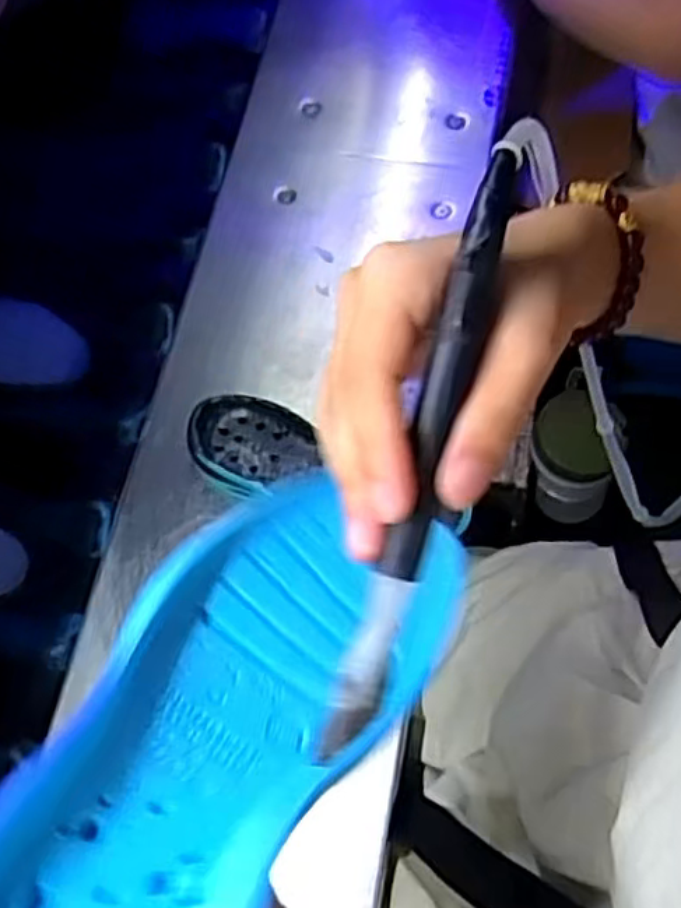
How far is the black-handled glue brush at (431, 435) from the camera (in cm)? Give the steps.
Edges: (513, 148), (342, 750)
Actual size across the view ~ 17.5 cm
Size in pixels = sqrt((513 - 342)**2 + (750 - 148)**2) = 626 px
Focal length ~ 880 px
Depth = focal length * actual size / size in pixels = 880 * 17.5 / 626 = 24.6 cm
